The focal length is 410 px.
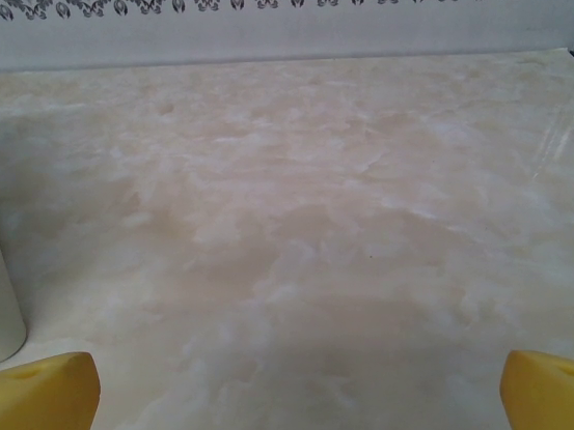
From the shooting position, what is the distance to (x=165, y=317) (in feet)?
0.669

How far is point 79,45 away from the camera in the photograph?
442mm

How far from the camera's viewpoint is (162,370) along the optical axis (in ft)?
0.605

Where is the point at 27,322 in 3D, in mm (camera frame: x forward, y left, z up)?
(207, 131, -54)

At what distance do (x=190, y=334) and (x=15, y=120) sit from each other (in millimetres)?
276

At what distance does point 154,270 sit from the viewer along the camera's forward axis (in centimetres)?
22.6

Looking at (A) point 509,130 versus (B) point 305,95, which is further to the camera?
(B) point 305,95

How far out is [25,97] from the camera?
37.8 cm

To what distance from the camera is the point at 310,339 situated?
191mm

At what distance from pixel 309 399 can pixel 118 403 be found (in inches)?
3.23

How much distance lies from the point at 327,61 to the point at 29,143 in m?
0.267

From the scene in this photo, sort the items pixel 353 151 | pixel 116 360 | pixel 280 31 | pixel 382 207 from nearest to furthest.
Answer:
pixel 116 360 < pixel 382 207 < pixel 353 151 < pixel 280 31

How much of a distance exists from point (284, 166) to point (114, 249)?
121 millimetres

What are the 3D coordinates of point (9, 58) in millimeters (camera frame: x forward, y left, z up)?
(454, 304, 172)

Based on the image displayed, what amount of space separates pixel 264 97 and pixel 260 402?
0.837ft

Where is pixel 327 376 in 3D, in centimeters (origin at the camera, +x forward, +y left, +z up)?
(17.7, -1.8, -7.1)

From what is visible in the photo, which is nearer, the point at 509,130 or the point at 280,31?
the point at 509,130

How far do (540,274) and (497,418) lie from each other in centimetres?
8.4

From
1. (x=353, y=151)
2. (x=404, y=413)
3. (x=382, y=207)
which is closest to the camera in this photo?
(x=404, y=413)

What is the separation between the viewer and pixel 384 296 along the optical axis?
0.204 m

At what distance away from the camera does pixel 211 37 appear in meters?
0.432

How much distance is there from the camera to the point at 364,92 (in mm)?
348

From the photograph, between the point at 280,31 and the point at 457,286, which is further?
the point at 280,31
